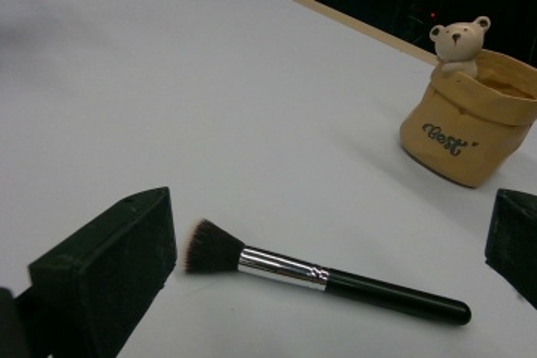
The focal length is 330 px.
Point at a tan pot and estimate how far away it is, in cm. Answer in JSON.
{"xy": [476, 127], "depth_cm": 21.1}
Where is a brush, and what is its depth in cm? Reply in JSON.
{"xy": [315, 276], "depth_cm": 16.3}
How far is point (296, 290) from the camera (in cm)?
16.7
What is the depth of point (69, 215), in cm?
18.2
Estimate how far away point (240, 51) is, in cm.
37.5
